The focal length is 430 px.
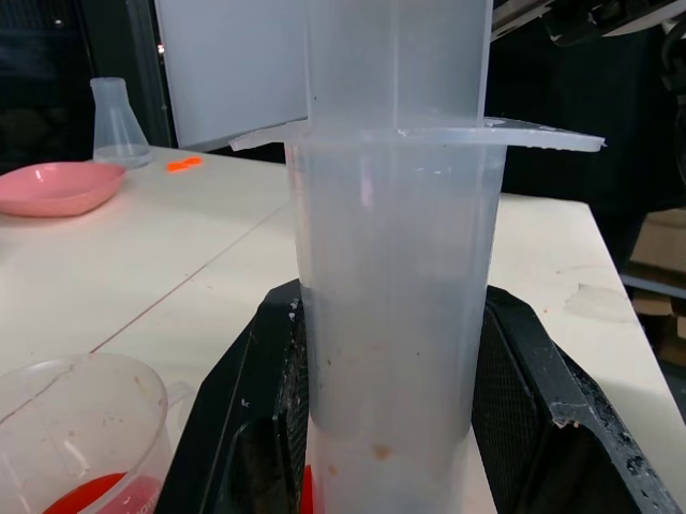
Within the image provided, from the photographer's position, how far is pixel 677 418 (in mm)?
275

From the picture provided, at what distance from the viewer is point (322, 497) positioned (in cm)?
9.1

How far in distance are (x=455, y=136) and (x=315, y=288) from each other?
1.35 inches

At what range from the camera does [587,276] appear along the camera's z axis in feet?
1.417

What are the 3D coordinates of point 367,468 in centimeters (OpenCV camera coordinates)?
(0.5, 4.1, 8.2)

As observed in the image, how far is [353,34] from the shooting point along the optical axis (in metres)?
0.064

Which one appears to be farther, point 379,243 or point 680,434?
point 680,434

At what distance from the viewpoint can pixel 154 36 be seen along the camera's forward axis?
1.023 m

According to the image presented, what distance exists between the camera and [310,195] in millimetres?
71

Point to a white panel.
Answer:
(232, 65)

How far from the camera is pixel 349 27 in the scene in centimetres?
6.4

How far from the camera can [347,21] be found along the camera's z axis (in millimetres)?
64

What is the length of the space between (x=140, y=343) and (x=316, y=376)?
295 mm

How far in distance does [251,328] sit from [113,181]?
56.6 cm

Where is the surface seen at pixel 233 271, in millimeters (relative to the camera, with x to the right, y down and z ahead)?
(-108, 12, 424)

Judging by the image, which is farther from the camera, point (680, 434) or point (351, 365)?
point (680, 434)

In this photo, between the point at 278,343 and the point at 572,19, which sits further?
the point at 572,19

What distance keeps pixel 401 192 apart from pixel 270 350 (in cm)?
3.3
